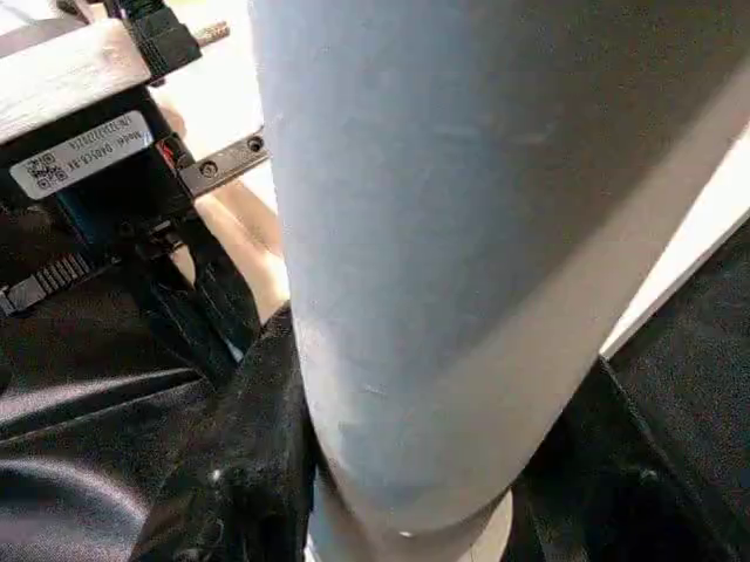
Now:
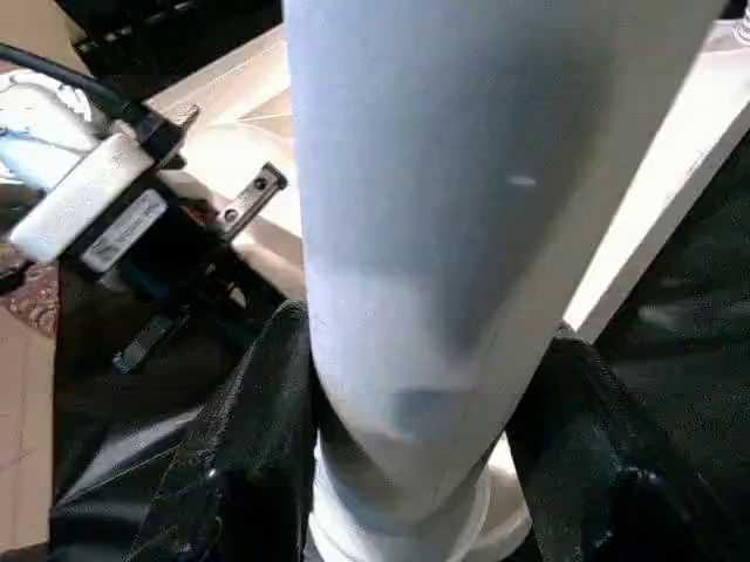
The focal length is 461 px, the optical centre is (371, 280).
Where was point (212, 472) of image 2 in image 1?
on the gripper
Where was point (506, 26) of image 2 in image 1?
out of view
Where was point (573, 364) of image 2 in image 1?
on the gripper
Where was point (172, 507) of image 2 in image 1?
on the gripper
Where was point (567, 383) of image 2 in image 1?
on the gripper
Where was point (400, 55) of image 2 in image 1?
out of view
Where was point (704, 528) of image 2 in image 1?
on the gripper
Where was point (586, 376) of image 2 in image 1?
on the gripper
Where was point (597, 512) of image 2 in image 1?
on the gripper
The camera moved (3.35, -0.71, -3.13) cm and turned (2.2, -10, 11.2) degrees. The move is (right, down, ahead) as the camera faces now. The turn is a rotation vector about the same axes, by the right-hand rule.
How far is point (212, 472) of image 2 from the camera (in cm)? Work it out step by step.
Match in image 1: it moves with the camera, so can't triangulate
Depth by eye: about 5.5 cm
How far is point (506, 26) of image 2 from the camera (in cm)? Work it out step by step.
Match in image 1: out of view, so can't triangulate
Depth by eye: about 3.7 cm
